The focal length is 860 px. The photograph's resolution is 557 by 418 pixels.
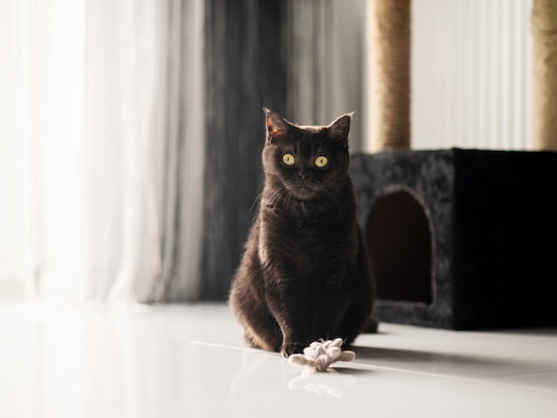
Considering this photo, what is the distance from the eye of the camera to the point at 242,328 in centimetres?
225

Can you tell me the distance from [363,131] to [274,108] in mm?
465

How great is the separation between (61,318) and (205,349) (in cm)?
80

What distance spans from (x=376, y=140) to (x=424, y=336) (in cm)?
75

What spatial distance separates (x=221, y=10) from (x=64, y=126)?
0.75m

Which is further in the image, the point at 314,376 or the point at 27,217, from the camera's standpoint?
the point at 27,217

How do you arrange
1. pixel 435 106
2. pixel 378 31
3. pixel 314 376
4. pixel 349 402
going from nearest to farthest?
pixel 349 402 → pixel 314 376 → pixel 378 31 → pixel 435 106

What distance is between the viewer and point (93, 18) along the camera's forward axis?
2.87 m

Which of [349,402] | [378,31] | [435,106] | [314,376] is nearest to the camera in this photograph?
[349,402]

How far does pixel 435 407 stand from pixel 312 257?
514mm

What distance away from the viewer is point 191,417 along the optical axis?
1149 mm

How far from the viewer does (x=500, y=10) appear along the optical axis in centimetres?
299

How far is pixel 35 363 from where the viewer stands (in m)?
1.63

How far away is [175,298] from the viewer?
3.08m

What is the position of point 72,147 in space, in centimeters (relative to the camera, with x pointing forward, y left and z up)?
(281, 67, 20)

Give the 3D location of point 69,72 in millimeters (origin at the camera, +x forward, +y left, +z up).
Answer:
(2804, 682, 445)

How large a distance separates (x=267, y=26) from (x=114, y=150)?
791mm

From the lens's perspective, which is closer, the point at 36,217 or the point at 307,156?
the point at 307,156

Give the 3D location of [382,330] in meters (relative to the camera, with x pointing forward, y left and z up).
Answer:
(2.25, -0.27, -0.32)

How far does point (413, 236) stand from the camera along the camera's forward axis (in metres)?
2.62

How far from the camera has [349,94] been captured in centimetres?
353

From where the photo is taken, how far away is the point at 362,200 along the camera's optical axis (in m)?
2.55
